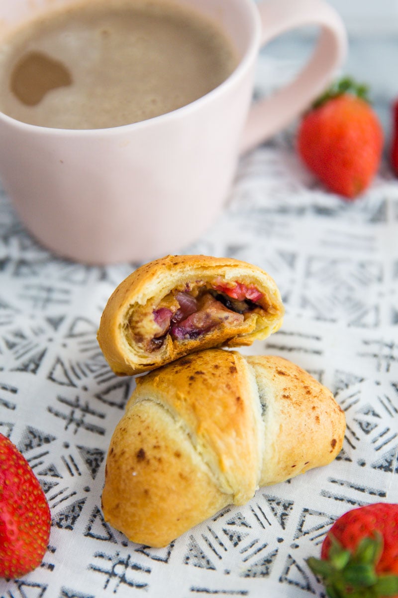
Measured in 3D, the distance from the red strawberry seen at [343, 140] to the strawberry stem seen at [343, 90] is 3.9 cm.
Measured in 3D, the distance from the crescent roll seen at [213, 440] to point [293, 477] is 4.2 cm.
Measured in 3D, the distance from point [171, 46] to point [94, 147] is 7.2 cm.
